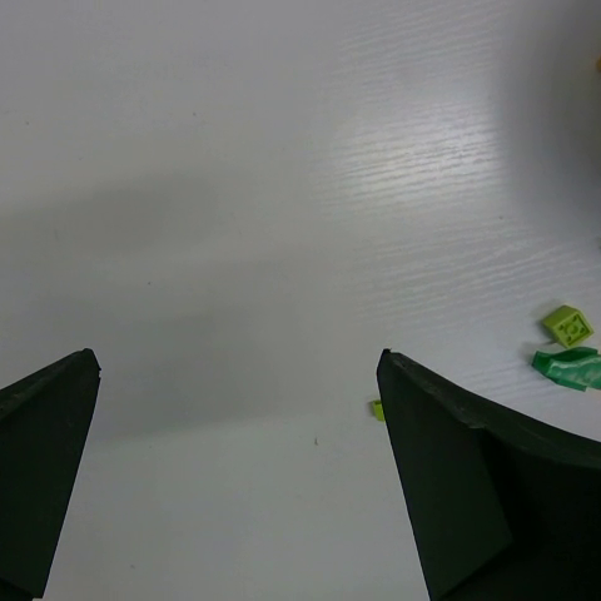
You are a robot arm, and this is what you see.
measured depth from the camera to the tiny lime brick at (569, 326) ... 0.257 meters
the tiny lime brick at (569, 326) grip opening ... 0.019 meters
